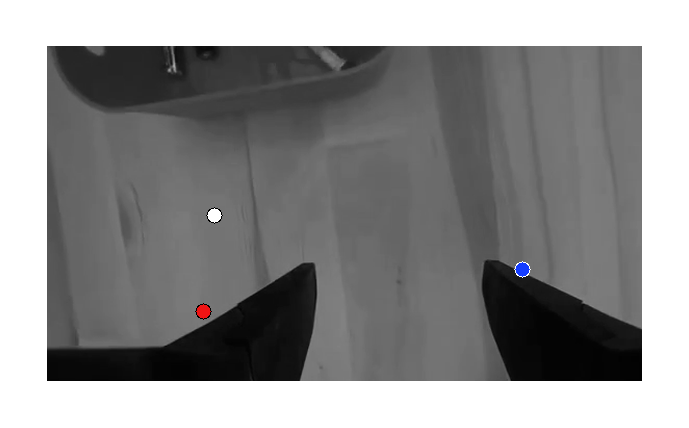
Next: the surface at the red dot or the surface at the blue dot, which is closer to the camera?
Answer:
The nearer one is the surface at the blue dot.
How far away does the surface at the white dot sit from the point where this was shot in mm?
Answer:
The camera is 212 mm from the surface at the white dot.
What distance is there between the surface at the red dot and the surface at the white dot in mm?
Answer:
Just about 62 mm.
